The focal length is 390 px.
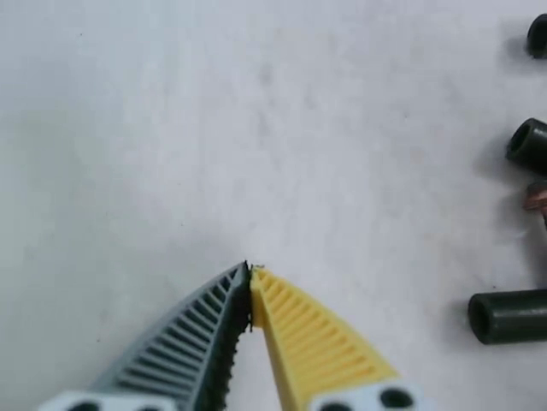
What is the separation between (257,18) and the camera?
177 millimetres

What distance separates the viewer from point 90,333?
0.147m

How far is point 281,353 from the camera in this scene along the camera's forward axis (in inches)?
3.68

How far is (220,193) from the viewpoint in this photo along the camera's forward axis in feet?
0.520

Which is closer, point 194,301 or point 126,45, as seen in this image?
point 194,301

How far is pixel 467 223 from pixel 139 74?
153 mm

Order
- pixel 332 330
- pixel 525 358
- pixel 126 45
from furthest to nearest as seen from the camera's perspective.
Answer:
pixel 126 45, pixel 525 358, pixel 332 330

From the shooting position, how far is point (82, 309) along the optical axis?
0.491ft

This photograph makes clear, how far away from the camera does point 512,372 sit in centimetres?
14.0

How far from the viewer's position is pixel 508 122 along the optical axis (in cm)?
16.0

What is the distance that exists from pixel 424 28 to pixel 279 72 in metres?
0.067

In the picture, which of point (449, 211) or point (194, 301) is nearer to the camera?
point (194, 301)

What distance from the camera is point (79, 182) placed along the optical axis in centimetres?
16.2

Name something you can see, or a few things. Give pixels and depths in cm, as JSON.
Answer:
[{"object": "sleeves", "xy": [508, 315], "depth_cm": 13.2}]

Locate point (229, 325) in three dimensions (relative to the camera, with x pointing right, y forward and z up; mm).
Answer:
(-12, 102, -31)

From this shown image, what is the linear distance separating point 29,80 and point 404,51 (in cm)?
16.9

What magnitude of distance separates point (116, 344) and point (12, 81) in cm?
12.8

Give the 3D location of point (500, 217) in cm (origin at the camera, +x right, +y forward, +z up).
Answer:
(8.8, 15.2, -0.4)
